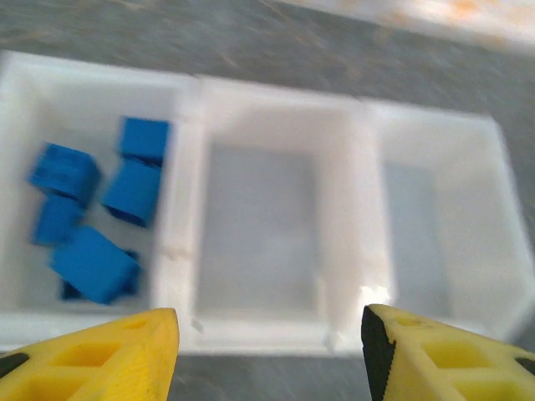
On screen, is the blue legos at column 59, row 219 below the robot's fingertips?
No.
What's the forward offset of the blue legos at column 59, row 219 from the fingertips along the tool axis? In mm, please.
Looks like 123 mm.
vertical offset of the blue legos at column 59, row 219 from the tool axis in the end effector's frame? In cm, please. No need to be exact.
It's 4 cm down in the gripper's frame.
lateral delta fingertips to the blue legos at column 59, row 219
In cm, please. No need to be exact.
For the blue legos at column 59, row 219: 14 cm left.
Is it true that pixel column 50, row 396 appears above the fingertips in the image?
No.
